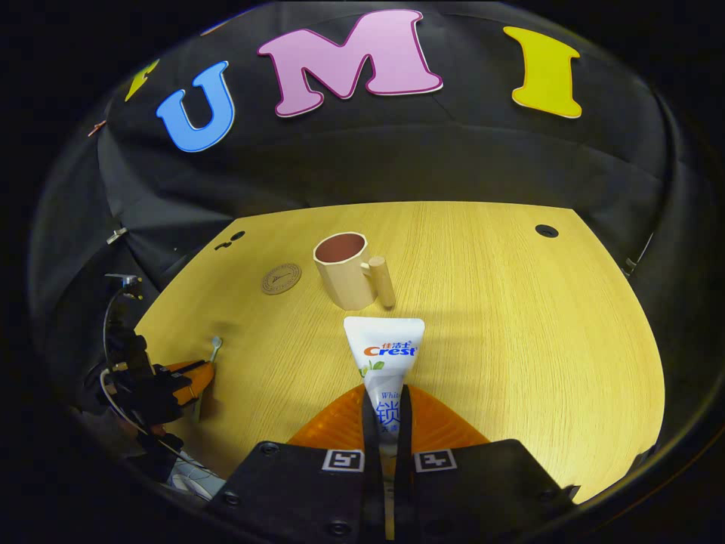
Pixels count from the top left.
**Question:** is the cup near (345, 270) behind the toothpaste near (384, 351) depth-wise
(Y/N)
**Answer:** Y

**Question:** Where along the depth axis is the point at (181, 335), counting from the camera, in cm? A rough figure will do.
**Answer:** ~39 cm

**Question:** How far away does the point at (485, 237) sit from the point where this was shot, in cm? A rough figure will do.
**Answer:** ~42 cm

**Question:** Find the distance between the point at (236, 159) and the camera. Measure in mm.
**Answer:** ~550 mm

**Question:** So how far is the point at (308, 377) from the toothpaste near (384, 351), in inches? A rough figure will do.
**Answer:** ~7 in

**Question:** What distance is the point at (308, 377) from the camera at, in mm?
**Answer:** ~276 mm

